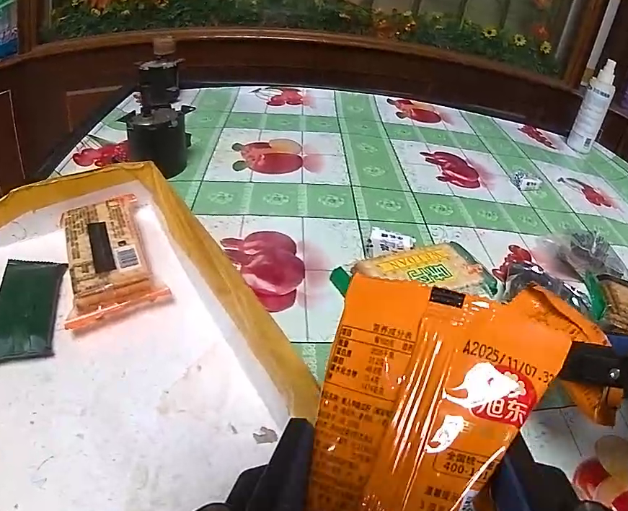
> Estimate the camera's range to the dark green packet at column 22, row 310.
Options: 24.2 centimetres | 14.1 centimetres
24.2 centimetres
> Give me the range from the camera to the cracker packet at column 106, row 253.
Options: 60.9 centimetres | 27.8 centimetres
27.8 centimetres
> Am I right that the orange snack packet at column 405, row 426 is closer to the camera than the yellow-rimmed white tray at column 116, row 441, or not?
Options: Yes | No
Yes
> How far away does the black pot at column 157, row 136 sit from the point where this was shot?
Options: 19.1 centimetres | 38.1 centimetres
38.1 centimetres
